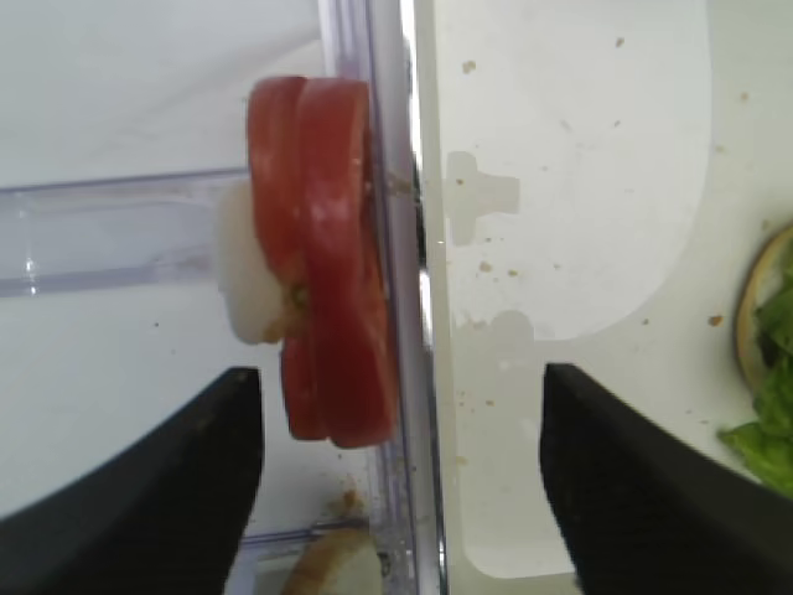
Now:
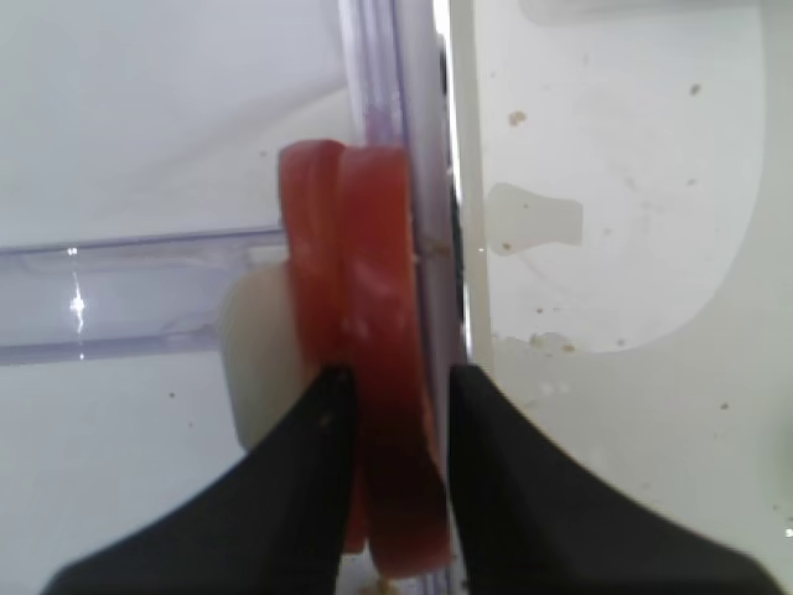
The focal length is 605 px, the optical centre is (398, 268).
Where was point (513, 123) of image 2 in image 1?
[466, 71]
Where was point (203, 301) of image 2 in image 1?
[188, 236]
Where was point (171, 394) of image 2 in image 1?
[155, 324]
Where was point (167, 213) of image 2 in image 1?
[154, 153]
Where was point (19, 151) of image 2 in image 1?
[15, 94]
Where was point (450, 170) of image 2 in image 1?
[411, 113]
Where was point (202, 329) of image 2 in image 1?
[187, 262]
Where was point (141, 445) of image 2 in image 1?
[129, 374]
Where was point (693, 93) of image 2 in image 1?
[620, 45]
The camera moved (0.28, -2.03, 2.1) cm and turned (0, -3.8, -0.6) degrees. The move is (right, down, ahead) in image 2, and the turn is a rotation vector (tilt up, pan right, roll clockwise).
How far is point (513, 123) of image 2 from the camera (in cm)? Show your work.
Match in image 1: (466, 71)
Lens distortion: small
Corrected for the turn = (466, 71) rotated by (0, 3.8, 0.6) degrees = (509, 70)
Parallax in y = 70 - 123 = -53 px
Pixels from centre = 70 - 268 = -198 px
Depth = (focal length * move down - pixels from centre * move ahead) / parallax = (605 * (-2.03) - (-198) * 2.1) / (-53) = (-1228.15 - (-415.8)) / (-53) = -812.35 / (-53) = 15.3 cm
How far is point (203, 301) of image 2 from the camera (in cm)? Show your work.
Match in image 1: (188, 236)
Lens distortion: small
Corrected for the turn = (188, 236) rotated by (0, 3.8, 0.6) degrees = (232, 235)
Parallax in y = 235 - 301 = -66 px
Pixels from centre = 235 - 268 = -33 px
Depth = (focal length * move down - pixels from centre * move ahead) / parallax = (605 * (-2.03) - (-33) * 2.1) / (-66) = (-1228.15 - (-69.3)) / (-66) = -1158.85 / (-66) = 17.6 cm
